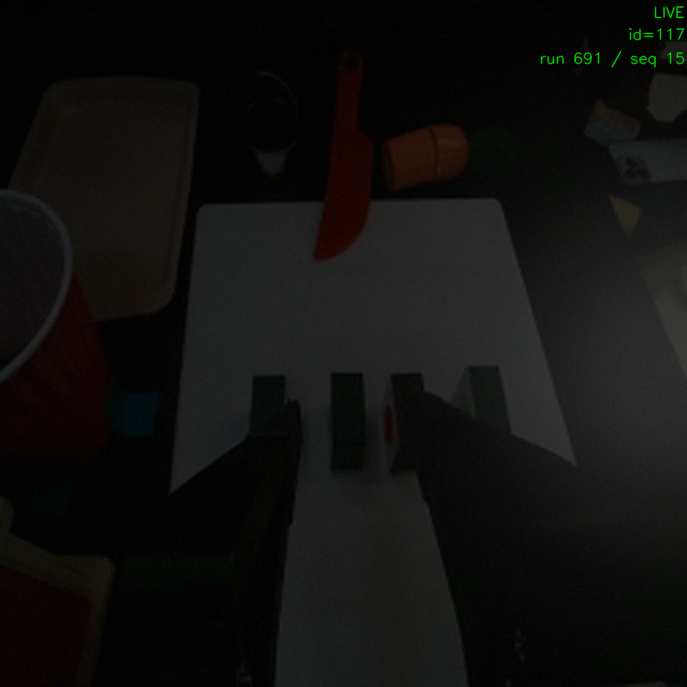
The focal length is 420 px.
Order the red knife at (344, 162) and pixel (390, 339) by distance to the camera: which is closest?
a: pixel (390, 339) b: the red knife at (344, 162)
a
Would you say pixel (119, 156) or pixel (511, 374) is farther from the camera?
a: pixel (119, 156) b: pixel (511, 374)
a
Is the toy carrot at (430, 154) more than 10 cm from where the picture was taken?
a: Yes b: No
a
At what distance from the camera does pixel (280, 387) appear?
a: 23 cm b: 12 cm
a
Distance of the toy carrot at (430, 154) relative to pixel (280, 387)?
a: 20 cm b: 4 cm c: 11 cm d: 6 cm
a
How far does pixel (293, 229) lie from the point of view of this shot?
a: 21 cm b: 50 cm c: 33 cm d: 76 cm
c
